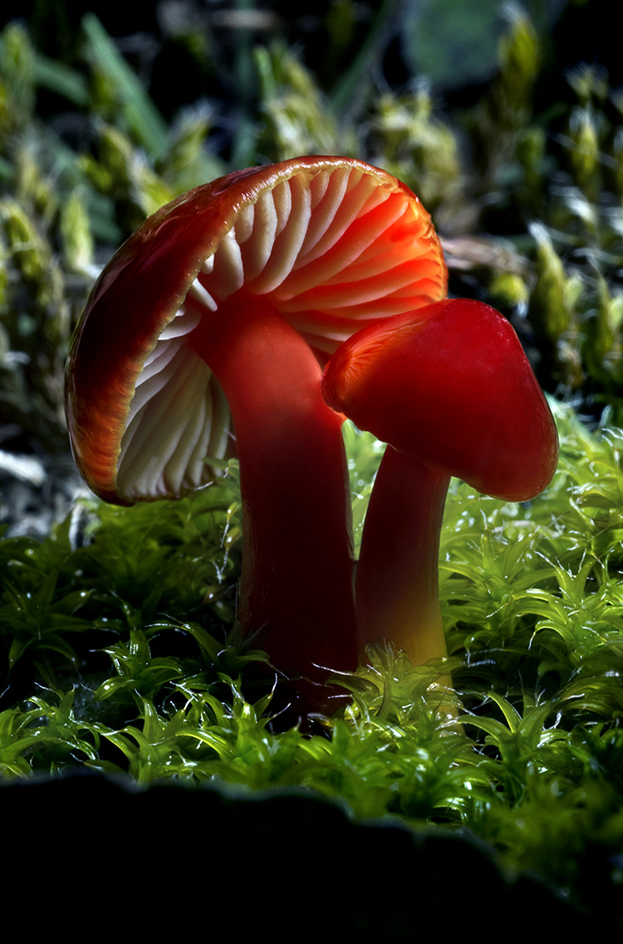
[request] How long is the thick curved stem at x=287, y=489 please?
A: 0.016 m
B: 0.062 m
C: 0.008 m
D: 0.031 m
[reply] D: 0.031 m
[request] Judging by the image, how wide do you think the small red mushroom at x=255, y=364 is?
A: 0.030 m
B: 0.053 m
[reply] A: 0.030 m
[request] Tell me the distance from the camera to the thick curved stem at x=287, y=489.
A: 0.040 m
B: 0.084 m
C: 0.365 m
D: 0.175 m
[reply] B: 0.084 m
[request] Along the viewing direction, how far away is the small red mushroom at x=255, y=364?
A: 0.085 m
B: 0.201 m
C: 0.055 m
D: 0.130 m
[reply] A: 0.085 m
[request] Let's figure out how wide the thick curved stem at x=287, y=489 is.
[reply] 0.008 m
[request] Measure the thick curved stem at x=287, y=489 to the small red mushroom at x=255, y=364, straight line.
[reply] 0.010 m
